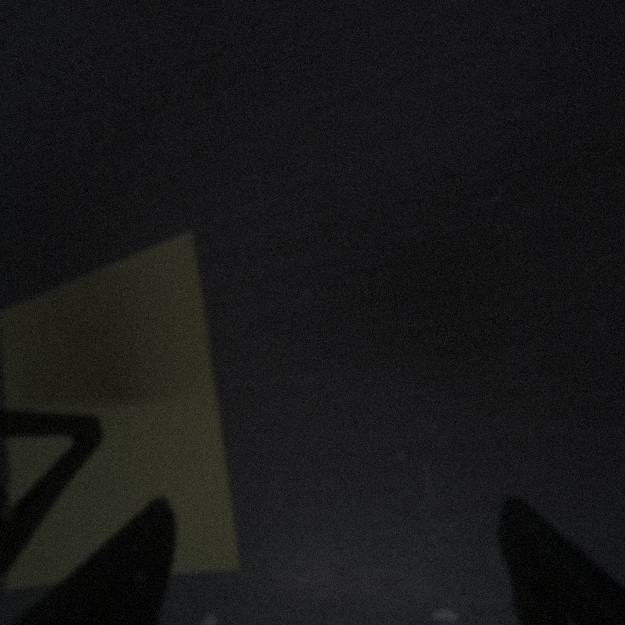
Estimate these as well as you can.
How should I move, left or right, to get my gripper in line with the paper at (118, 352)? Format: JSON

{"result": "left"}

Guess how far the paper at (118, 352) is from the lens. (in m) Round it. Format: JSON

{"result_m": 0.24}

